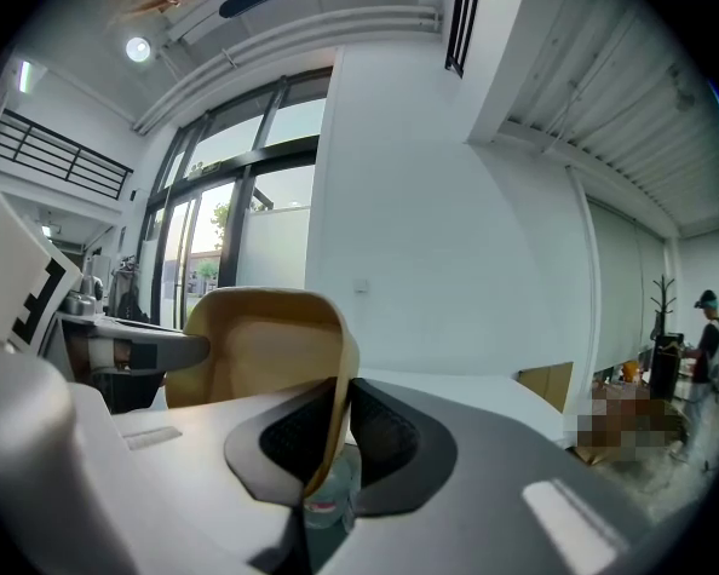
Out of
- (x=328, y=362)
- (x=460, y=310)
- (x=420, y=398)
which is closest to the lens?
(x=420, y=398)

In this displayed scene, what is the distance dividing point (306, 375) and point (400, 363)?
102.3 cm

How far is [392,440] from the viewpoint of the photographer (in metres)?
0.07

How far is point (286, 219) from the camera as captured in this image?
157.0 cm

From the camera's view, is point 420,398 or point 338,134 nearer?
point 420,398

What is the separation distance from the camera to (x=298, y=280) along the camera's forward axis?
1504 millimetres

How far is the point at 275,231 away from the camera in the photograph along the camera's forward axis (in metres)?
1.58

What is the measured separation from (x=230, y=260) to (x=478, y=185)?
216.6cm

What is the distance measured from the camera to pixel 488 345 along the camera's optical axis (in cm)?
97.0

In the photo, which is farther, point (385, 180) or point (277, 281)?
point (277, 281)

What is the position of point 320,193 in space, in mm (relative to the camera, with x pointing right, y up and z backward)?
(-267, 655, -1171)

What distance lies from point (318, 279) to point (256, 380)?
102.2cm

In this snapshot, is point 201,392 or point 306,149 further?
point 306,149

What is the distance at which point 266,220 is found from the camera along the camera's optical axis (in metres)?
1.60

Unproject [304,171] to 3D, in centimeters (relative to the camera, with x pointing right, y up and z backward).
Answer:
(-54.2, 117.1, -161.9)

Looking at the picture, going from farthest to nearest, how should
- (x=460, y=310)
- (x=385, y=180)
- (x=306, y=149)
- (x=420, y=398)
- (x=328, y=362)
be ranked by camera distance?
(x=306, y=149) → (x=385, y=180) → (x=460, y=310) → (x=328, y=362) → (x=420, y=398)

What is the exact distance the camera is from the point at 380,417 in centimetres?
7.4

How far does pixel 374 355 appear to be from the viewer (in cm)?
106.3

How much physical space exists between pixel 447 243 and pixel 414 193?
39.2 cm

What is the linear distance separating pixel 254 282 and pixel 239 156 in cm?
150.9

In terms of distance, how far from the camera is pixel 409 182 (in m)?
1.11

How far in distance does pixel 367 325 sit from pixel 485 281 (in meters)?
0.78

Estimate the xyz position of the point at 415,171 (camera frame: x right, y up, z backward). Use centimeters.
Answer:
(38.7, 79.0, -110.7)
